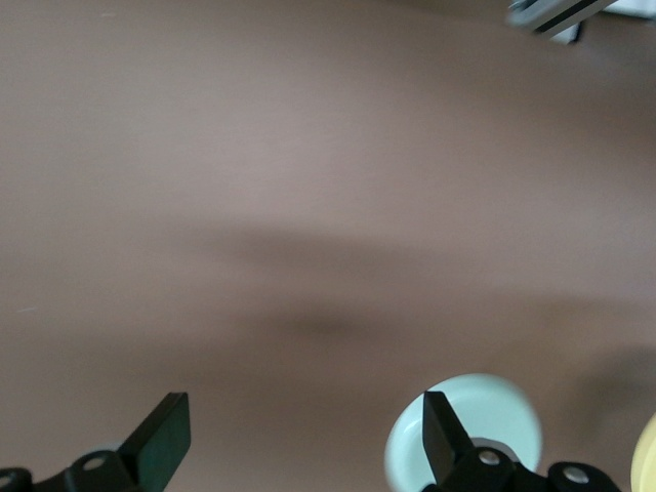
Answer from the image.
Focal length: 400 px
- Please give the horizontal and the vertical move that line up the jaws with the green plate at (496, 410).
- right: 0.197 metres; down: 0.144 metres
- How far is it, along the gripper's heading, from the fingertips to the green plate at (496, 410)?
- 0.272 metres
